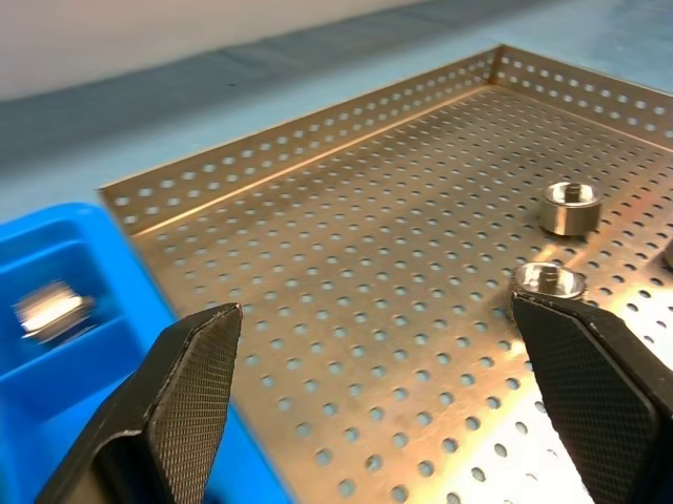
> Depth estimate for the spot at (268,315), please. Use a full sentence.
In this image, the depth of the spot at (268,315) is roughly 0.228 m.
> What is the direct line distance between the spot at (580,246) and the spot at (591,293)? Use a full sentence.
A straight line from the spot at (580,246) to the spot at (591,293) would be 0.039 m long.
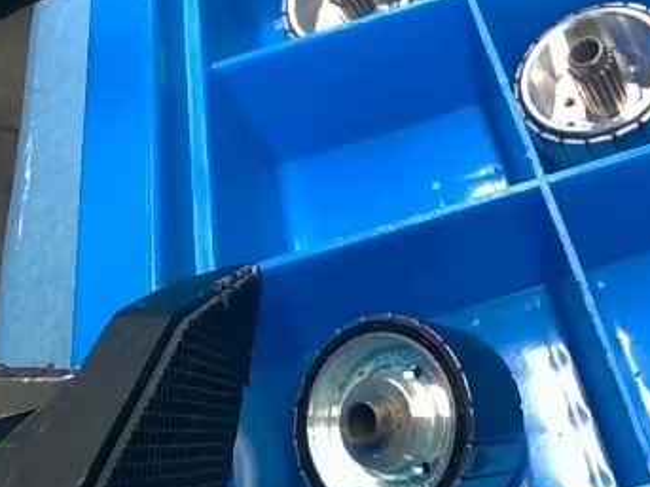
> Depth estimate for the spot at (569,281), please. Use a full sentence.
In this image, the depth of the spot at (569,281) is roughly 0.118 m.
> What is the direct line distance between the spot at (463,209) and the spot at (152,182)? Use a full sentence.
A straight line from the spot at (463,209) to the spot at (152,182) would be 0.052 m long.
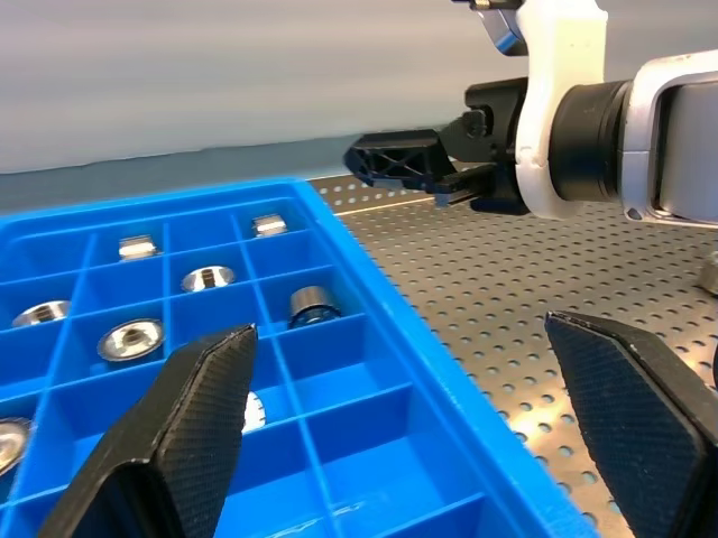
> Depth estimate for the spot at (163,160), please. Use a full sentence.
In this image, the depth of the spot at (163,160) is roughly 0.553 m.
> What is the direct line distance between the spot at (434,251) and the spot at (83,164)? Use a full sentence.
A straight line from the spot at (434,251) to the spot at (83,164) would be 0.449 m long.
